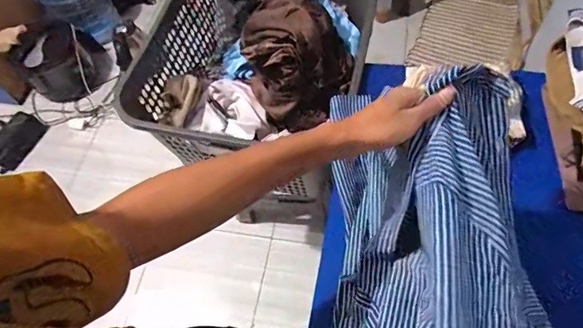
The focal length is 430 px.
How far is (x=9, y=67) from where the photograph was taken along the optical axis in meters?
1.772

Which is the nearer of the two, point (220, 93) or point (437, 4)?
point (220, 93)

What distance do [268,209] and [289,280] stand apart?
256 mm

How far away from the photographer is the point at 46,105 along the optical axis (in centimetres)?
186.1

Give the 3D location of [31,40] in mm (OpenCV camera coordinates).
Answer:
(-981, -468, 1649)

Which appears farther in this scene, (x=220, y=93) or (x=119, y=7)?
(x=119, y=7)

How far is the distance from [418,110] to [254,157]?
176 millimetres

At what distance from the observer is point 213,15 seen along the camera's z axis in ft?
3.467

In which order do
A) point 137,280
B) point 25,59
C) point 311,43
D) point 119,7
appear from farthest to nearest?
point 119,7, point 25,59, point 137,280, point 311,43

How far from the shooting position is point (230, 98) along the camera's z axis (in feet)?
3.019

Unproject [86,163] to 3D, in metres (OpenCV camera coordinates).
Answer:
(-0.834, -0.005, 1.785)

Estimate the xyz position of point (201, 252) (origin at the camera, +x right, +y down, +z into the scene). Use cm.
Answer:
(-31.3, 30.7, 151.5)

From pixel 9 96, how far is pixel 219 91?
1.473 m

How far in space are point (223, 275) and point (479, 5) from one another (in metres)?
1.581

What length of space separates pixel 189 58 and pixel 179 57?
3.8 centimetres

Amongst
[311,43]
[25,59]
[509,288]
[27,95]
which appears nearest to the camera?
[509,288]

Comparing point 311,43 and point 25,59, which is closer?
point 311,43

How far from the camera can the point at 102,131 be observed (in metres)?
1.777

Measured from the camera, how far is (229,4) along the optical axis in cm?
107.8

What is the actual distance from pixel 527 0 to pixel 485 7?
180 mm

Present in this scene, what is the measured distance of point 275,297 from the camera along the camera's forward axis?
1.473m

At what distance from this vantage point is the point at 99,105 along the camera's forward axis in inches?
71.48

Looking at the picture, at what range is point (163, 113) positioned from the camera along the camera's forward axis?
93.6 cm
